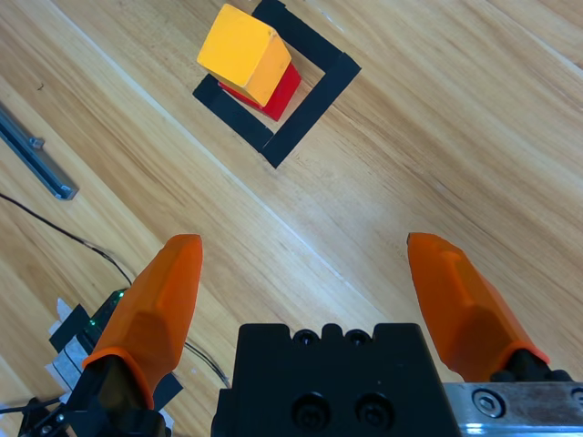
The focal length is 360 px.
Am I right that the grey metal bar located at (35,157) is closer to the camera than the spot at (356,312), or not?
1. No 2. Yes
1
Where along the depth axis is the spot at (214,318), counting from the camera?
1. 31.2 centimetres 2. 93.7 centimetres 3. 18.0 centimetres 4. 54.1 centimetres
1
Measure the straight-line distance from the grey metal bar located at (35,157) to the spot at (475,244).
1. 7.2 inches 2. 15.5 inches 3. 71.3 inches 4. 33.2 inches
2
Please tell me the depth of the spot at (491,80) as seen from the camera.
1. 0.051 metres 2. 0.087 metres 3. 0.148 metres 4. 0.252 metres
4
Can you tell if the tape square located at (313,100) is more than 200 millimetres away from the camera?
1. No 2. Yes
2
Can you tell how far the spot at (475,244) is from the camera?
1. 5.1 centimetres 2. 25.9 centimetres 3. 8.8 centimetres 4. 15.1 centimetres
2
